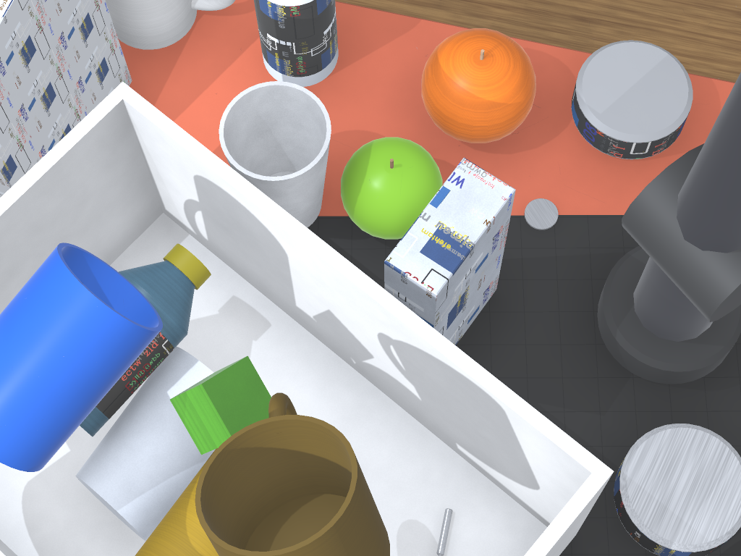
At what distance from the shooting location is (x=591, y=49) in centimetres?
140.2

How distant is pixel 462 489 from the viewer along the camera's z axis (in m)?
0.941

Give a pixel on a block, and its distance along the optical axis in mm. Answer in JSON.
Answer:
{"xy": [223, 404], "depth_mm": 828}

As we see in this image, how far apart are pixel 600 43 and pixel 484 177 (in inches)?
23.16

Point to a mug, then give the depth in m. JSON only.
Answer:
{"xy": [65, 351], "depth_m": 0.776}

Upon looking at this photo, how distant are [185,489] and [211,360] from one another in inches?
5.66

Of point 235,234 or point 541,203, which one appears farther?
point 541,203

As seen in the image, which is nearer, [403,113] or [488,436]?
[488,436]

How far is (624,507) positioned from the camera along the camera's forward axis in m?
0.907

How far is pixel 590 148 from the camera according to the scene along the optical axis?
104.0 centimetres

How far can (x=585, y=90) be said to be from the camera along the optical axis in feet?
3.342

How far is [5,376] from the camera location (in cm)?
78.0

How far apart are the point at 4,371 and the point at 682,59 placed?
0.831 m

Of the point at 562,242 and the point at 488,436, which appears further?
the point at 562,242

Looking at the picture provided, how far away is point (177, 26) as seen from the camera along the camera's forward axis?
1.063m

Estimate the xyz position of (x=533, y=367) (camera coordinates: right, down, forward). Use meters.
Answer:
(0.113, 0.062, 0.976)

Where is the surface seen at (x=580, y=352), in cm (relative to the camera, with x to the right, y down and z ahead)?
(14.7, 5.2, 97.9)

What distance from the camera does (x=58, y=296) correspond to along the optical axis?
2.543ft

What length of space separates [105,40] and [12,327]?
28.3cm
